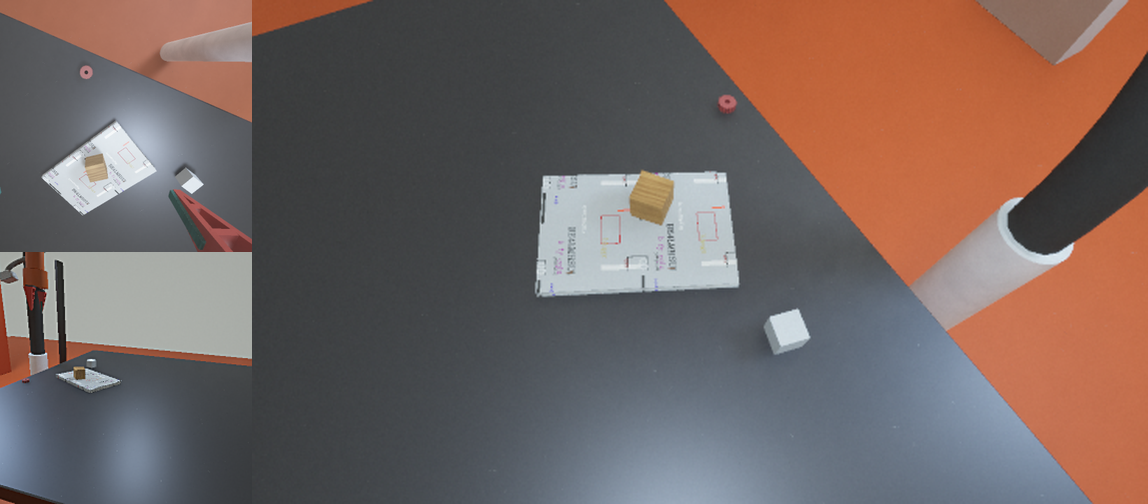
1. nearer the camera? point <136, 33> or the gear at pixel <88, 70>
Depth-wise, of point <136, 33> and the gear at pixel <88, 70>, the nearer is the gear at pixel <88, 70>.
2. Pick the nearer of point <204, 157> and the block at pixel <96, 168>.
When point <204, 157> and the block at pixel <96, 168> are compared by distance to the camera, the closer is the block at pixel <96, 168>.
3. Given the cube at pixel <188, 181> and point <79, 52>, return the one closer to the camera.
Of point <79, 52> and the cube at pixel <188, 181>, the one nearer the lens is point <79, 52>.
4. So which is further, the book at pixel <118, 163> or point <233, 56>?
As for the book at pixel <118, 163> and point <233, 56>, the farther away is point <233, 56>.
